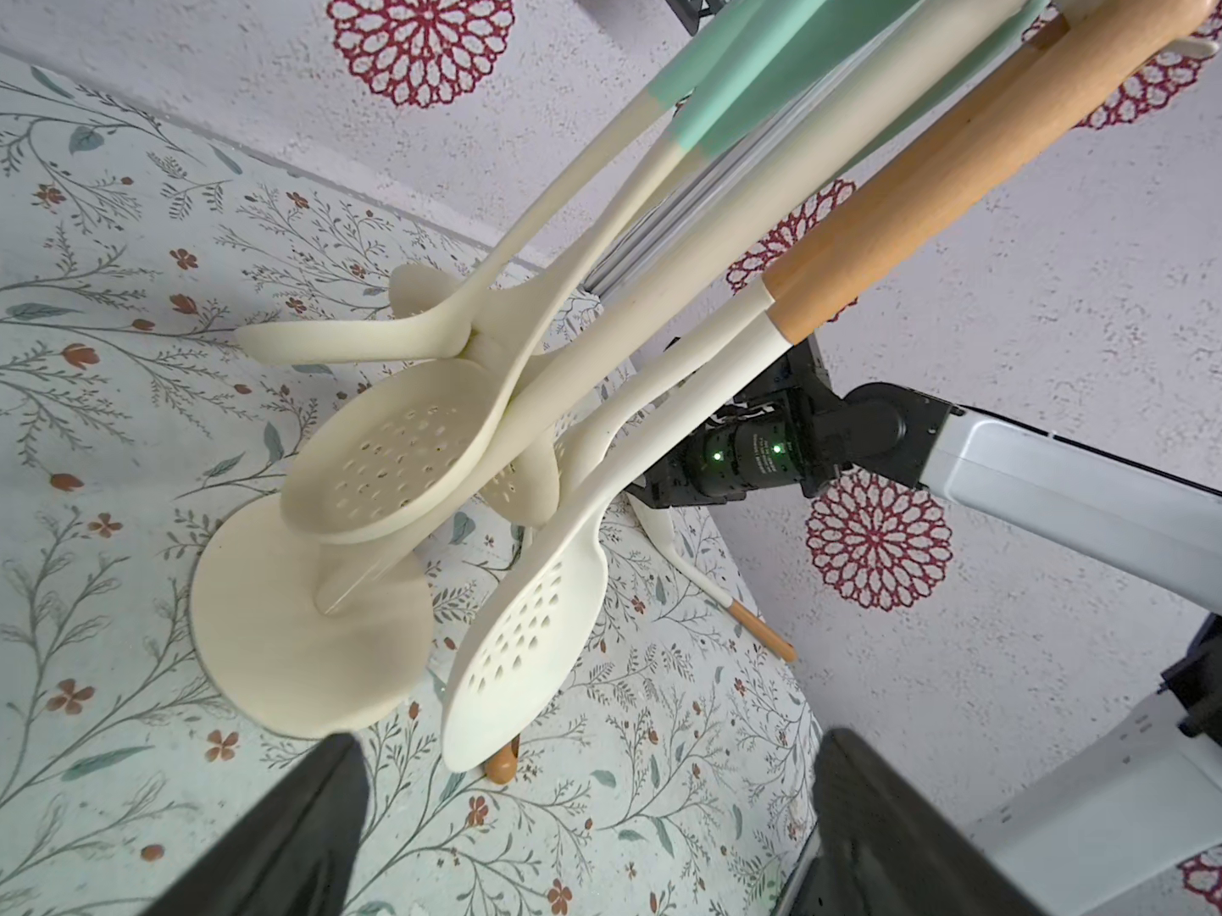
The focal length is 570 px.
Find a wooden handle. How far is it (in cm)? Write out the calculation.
Position in the image: (1054, 85)
Opposite edges: (964, 99), (1019, 168)
Size in the image = sqrt((1019 - 964)^2 + (168 - 99)^2) = 88 px
Real size ≈ 2.4 cm
Distance = focal length * real size / size in the image = 570 * 2.4 / 88 = 15.5 cm
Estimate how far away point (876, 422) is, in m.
0.383
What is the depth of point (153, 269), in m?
0.370
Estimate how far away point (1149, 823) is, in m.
0.328
